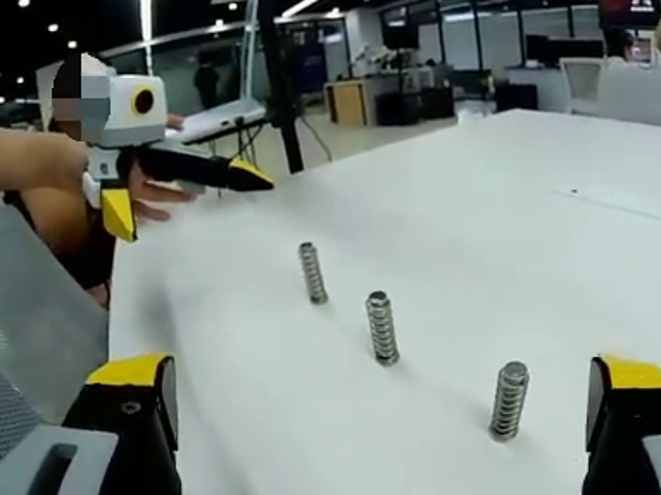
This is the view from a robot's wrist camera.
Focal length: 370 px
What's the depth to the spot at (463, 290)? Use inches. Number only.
12.0
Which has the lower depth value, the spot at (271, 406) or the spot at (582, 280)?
spot at (271, 406)
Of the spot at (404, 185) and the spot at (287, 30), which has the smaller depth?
spot at (404, 185)
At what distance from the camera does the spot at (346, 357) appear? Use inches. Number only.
10.4
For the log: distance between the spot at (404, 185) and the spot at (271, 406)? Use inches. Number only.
17.1
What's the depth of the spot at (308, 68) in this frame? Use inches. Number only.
215.2
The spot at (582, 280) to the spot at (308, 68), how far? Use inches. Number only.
236.5
